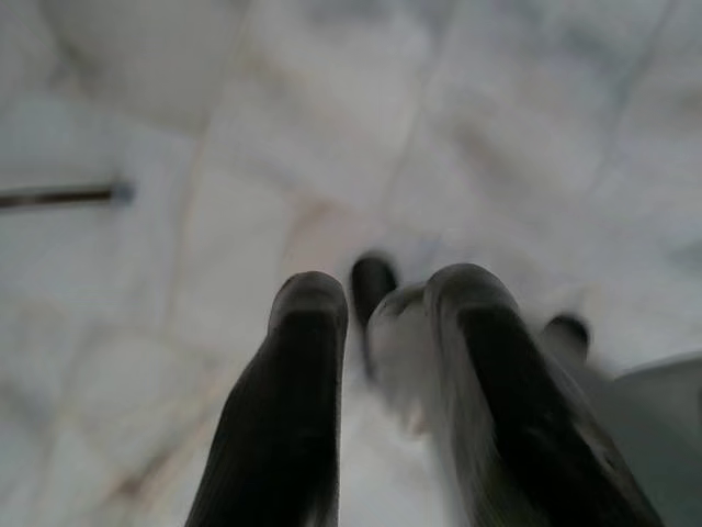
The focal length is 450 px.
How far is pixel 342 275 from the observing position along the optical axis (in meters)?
0.64

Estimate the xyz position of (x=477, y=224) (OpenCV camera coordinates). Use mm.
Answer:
(175, -55, 639)

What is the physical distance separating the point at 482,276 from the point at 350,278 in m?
0.55

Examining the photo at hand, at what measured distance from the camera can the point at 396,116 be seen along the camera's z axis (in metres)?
0.64

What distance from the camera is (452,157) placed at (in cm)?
64.0

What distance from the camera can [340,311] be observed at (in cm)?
8.2

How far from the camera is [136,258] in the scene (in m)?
0.64

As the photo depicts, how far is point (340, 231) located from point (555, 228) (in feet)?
1.02

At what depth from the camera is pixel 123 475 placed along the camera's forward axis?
2.119 feet

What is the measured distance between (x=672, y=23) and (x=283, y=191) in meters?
0.62

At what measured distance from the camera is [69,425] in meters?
0.64

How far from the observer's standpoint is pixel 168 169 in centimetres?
63.6

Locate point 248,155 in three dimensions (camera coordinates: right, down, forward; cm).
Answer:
(-15.3, -15.4, 63.6)

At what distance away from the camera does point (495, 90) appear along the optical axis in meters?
0.64

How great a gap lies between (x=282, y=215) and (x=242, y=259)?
0.277ft

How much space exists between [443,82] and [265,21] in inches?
10.60

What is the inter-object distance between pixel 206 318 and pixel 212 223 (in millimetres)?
137

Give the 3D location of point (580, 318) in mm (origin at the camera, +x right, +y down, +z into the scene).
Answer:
(327, 81, 644)
